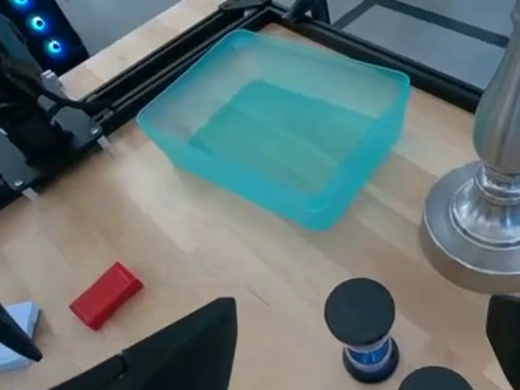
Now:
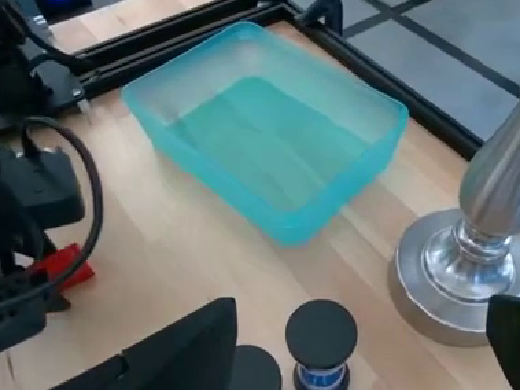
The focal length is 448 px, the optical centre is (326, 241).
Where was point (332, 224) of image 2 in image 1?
[357, 202]
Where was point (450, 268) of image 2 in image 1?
[481, 218]
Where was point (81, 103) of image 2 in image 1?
[101, 140]
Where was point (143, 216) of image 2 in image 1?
[177, 230]
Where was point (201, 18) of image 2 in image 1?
[194, 38]
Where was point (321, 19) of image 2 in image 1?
[308, 13]
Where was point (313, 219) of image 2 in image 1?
[337, 199]
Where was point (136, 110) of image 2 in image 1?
[153, 134]
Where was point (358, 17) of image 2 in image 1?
[346, 9]
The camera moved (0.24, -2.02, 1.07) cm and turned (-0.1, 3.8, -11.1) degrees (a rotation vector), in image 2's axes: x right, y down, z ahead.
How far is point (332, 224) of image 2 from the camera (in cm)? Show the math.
In image 1: (357, 202)
Lens distortion: small
Corrected for the turn = (357, 202) rotated by (0.1, -3.8, 11.1) degrees = (334, 205)
Disparity in y = 205 - 224 = -19 px
Pixels from centre = 205 - 241 = -36 px
Depth = (focal length · move down - pixels from centre · move ahead) / disparity = (448 · (-2.02) - (-36) · 1.07) / (-19) = (-904.96 - (-38.52)) / (-19) = -866.44 / (-19) = 45.6 cm
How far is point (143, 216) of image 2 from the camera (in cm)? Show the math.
In image 1: (177, 230)
Lens distortion: small
Corrected for the turn = (177, 230) rotated by (0.1, -3.8, 11.1) degrees = (149, 197)
Disparity in y = 197 - 216 = -19 px
Pixels from centre = 197 - 241 = -44 px
Depth = (focal length · move down - pixels from centre · move ahead) / disparity = (448 · (-2.02) - (-44) · 1.07) / (-19) = (-904.96 - (-47.08)) / (-19) = -857.88 / (-19) = 45.2 cm
